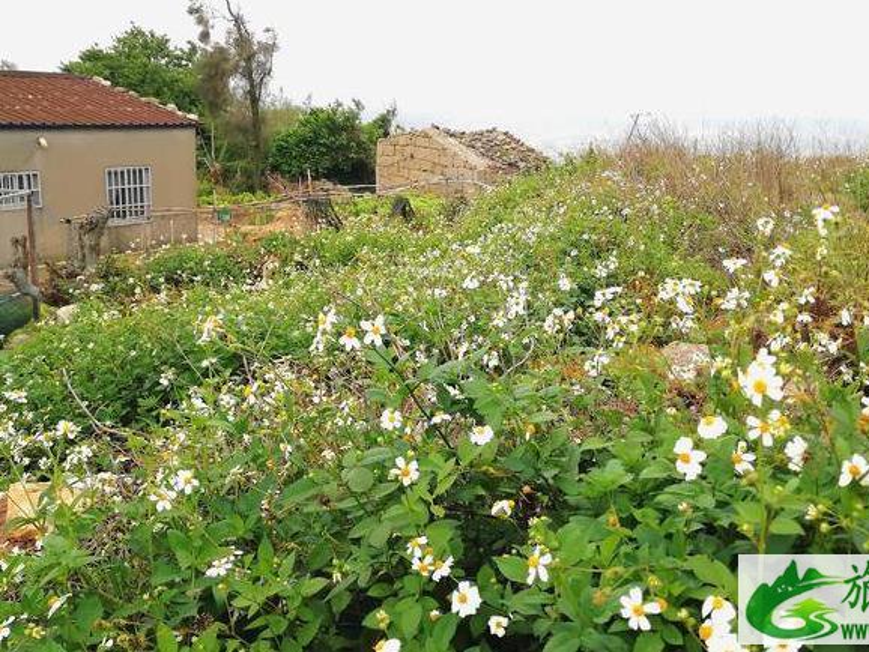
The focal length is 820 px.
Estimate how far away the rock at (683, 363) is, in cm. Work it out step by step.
Endpoints: (663, 357), (710, 357)
True size ~ 19.2 cm
Size in the image = 710 - 663 = 47 px
Distance from the camera = focal length * true size / size in the image = 820 * 19.2 / 47 = 335.0 cm
